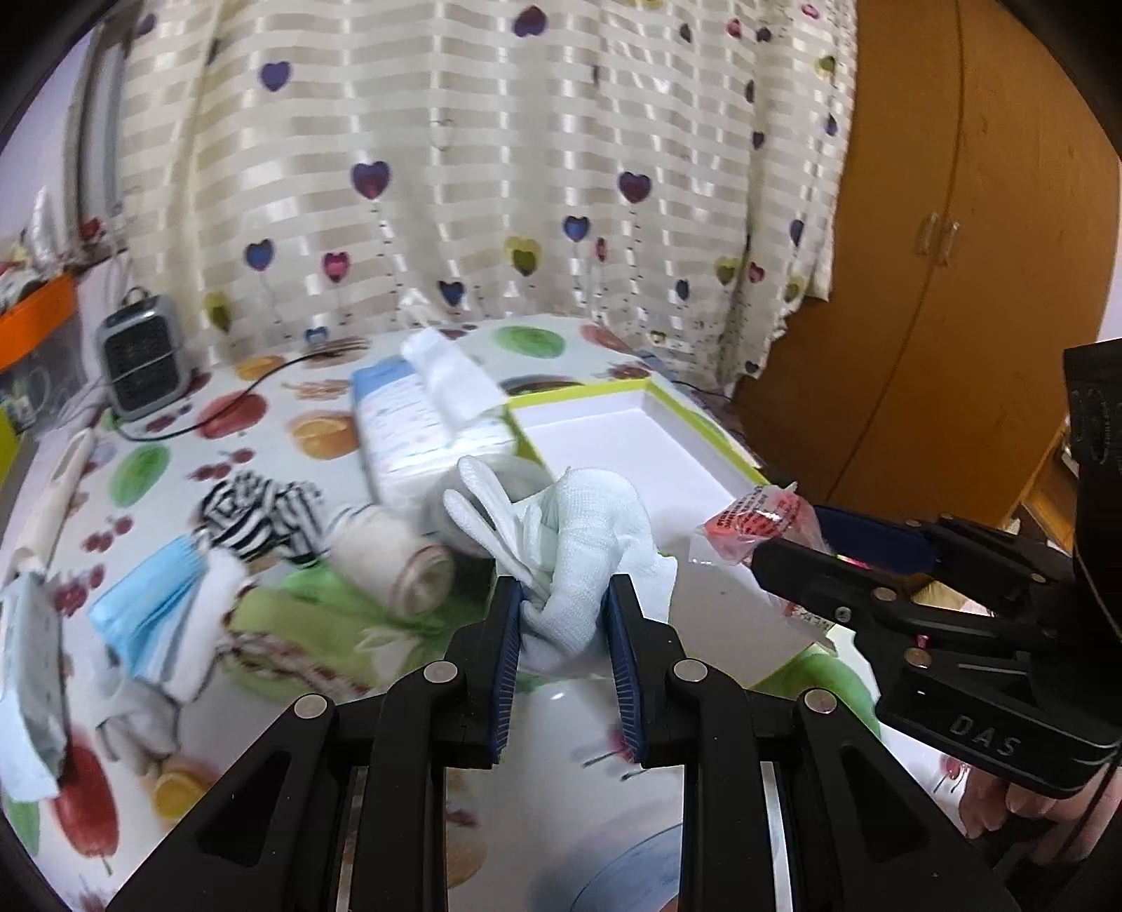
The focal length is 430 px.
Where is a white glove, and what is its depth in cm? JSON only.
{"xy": [562, 539], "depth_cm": 11.3}
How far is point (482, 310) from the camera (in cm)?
68.2
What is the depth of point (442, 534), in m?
0.21
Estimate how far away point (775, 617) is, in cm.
24.5
